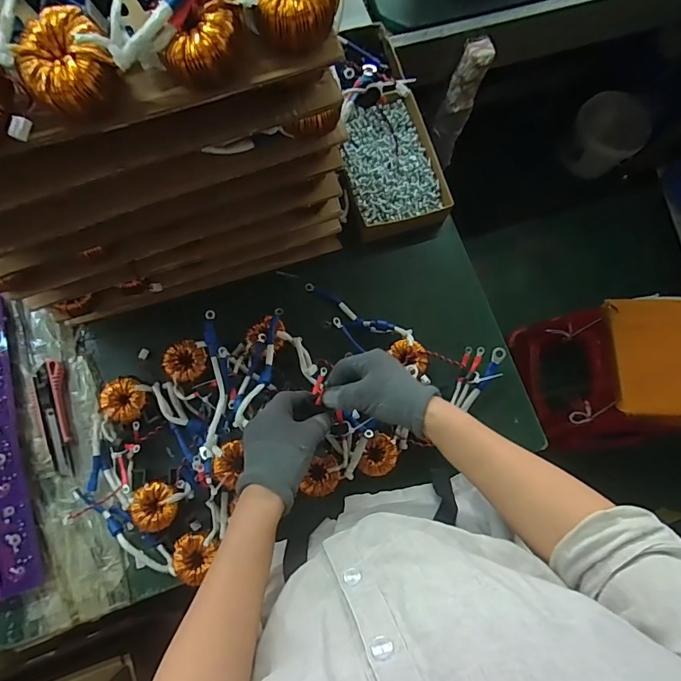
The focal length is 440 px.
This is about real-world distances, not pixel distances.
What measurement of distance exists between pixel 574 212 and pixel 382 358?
156.9 cm

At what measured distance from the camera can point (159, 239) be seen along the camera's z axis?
48.9 centimetres

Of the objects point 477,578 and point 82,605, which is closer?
point 477,578

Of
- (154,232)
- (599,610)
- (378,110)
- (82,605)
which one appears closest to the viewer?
(599,610)

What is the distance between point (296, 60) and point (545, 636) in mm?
420

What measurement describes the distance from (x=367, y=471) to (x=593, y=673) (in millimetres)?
345

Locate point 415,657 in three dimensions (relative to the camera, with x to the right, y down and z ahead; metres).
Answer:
(0.043, 0.183, 0.251)

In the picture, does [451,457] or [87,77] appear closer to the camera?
[87,77]

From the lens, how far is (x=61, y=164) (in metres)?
0.365

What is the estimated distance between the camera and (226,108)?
0.365 m

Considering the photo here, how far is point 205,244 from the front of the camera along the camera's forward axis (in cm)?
54.1

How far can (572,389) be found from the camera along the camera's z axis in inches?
42.39

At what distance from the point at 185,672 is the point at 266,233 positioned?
17.92 inches

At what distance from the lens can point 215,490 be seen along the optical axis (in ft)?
1.676

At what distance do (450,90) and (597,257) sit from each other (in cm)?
114.1

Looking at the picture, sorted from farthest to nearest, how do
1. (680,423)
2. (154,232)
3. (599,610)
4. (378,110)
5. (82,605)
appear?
1. (680,423)
2. (378,110)
3. (82,605)
4. (154,232)
5. (599,610)

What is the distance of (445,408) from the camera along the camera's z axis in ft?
1.408

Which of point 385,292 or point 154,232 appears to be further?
point 385,292

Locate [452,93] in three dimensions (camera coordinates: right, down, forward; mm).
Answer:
(217, -479, 844)

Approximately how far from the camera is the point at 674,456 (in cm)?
137.6

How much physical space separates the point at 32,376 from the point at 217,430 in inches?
10.85

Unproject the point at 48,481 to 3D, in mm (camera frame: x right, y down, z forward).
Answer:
(-377, 183, 562)

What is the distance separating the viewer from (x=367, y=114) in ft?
2.196
